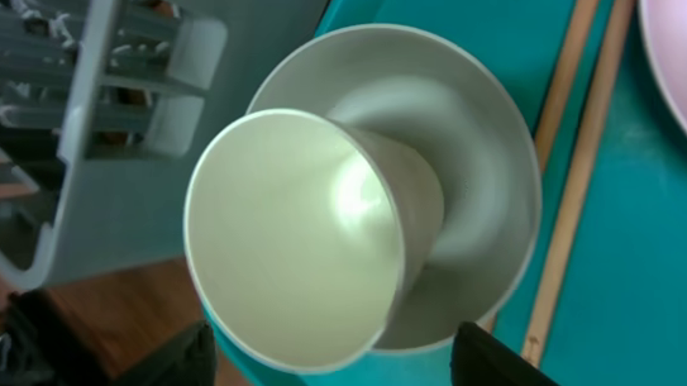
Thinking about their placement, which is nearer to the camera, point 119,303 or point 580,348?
point 580,348

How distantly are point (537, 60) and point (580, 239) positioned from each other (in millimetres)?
75

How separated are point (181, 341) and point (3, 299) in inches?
15.39

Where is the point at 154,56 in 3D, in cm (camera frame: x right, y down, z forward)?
(-7.2, -5.2, 15.3)

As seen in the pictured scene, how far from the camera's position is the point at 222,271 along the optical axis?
0.137m

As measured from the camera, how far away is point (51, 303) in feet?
1.106

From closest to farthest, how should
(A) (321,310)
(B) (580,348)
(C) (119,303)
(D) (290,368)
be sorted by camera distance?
(D) (290,368)
(A) (321,310)
(B) (580,348)
(C) (119,303)

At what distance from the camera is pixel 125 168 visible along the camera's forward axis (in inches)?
6.37

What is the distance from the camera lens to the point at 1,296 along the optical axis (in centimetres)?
35.4

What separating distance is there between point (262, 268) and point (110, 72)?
0.086 m

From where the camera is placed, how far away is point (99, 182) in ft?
0.508

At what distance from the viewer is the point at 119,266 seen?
0.616 feet

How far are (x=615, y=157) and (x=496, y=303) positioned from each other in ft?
0.255

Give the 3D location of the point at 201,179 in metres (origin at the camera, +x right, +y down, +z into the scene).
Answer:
(-0.047, -0.005, 0.135)

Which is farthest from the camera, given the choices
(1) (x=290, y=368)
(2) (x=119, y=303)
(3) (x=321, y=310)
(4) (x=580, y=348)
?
(2) (x=119, y=303)

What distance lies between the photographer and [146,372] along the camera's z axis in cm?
6.7

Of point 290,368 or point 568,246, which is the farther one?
point 568,246

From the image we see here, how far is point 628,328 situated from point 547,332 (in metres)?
0.029

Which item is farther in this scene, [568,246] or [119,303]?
[119,303]

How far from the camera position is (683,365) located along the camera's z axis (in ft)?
0.516

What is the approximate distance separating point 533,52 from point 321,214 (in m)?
0.109

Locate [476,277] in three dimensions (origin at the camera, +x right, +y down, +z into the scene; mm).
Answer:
(50, 32, 157)

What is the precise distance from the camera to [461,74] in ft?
0.525
